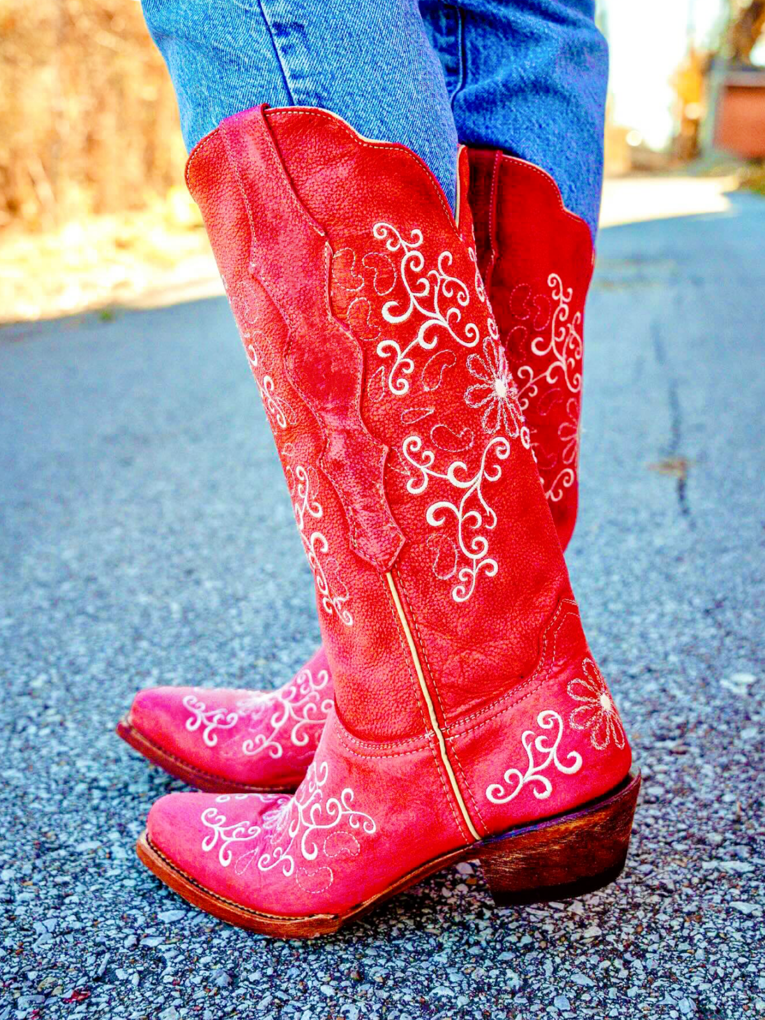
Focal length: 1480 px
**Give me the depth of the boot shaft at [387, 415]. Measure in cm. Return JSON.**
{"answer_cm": 77.4}

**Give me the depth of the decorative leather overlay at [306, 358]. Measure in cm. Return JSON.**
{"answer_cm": 77.2}

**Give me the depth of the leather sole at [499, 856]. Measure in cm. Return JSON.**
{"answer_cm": 80.6}

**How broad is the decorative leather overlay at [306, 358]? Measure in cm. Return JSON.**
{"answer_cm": 5.1}

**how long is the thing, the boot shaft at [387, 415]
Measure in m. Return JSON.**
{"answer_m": 0.334}

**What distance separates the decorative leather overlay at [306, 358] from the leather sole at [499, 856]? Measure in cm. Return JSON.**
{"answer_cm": 28.9}

